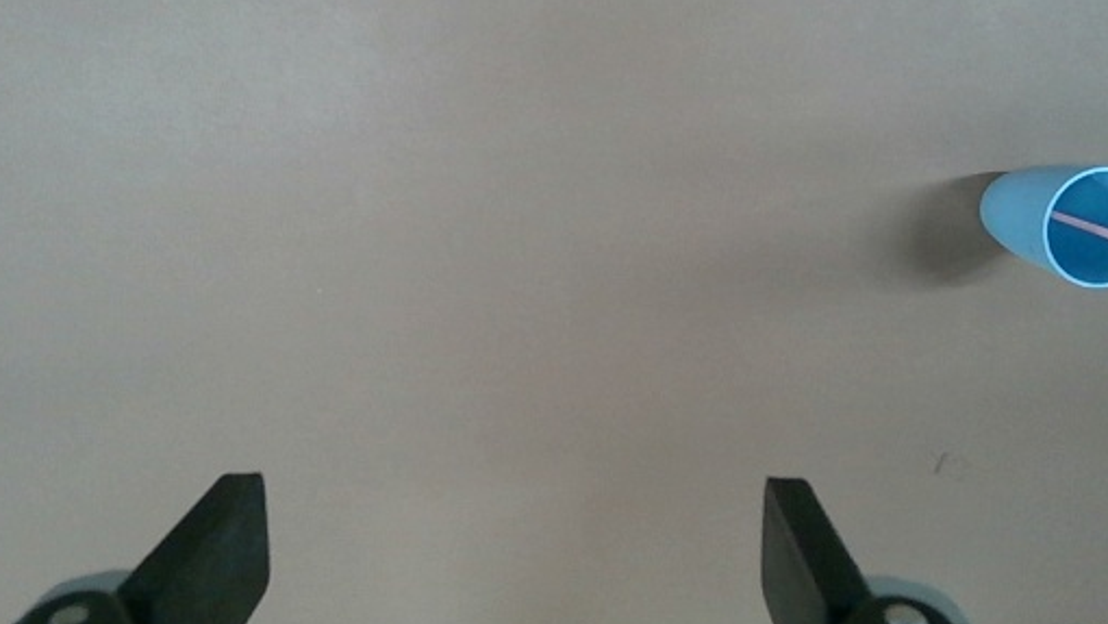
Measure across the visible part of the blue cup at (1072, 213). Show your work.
Actual span: about 7.5 cm
Edge pixels: (1072, 166), (1072, 281)
Apparent span = 281 - 166 = 115 px
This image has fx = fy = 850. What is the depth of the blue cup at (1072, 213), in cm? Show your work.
Depth = focal length * actual span / apparent span = 850 * 7.5 / 115 = 55.4 cm
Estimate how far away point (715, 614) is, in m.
0.666
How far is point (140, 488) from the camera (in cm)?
63.8
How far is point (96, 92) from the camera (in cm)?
59.9
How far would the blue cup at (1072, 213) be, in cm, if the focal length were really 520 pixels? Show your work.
Depth = focal length * actual span / apparent span = 520 * 7.5 / 115 = 33.9 cm
